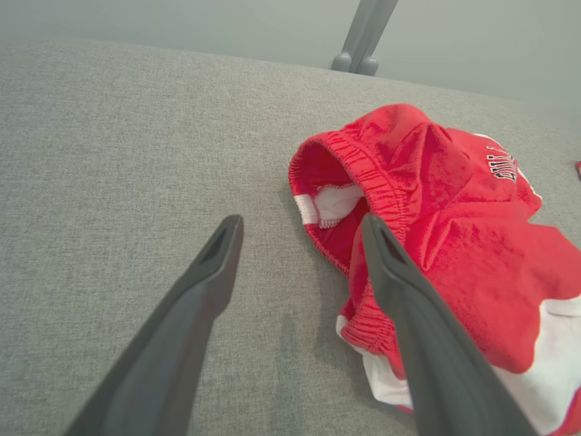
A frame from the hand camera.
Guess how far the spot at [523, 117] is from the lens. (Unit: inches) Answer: Approximately 16 in
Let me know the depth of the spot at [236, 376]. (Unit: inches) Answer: Approximately 6 in
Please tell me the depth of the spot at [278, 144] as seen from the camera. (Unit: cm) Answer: Approximately 25 cm
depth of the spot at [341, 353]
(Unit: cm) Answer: Approximately 18 cm
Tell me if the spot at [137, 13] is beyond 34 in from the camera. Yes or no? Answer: No
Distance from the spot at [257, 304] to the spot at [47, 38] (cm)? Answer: Approximately 33 cm
